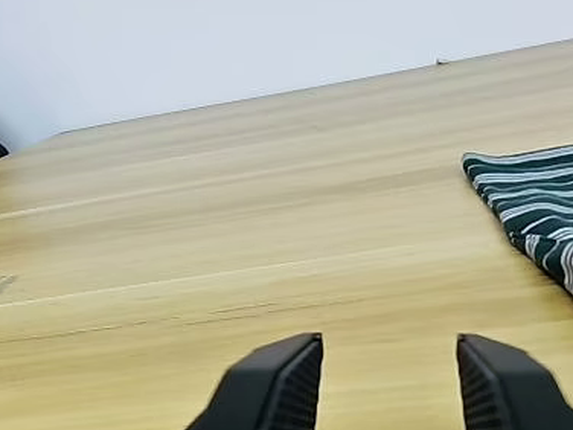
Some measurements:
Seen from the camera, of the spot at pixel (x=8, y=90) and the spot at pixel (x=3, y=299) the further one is the spot at pixel (x=8, y=90).
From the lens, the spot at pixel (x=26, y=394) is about 216 millimeters away.
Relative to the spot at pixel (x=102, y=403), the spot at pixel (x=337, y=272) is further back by 49 millimeters.
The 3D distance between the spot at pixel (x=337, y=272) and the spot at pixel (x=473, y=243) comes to 75 millimeters.
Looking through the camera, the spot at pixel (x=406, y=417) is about 143 millimeters away.
